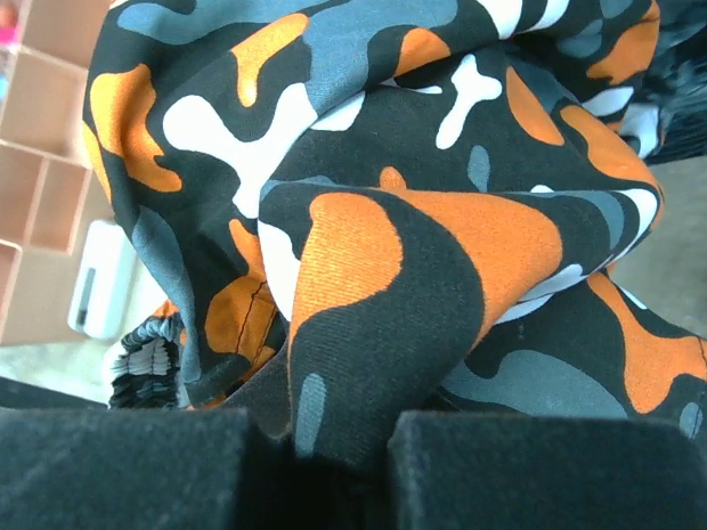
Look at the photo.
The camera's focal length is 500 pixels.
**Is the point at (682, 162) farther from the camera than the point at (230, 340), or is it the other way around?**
point at (682, 162)

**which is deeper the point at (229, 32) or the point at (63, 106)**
point at (63, 106)

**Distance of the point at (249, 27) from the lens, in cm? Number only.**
12.5

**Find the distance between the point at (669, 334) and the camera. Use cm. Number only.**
13.7

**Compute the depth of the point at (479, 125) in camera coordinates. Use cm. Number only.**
11.8

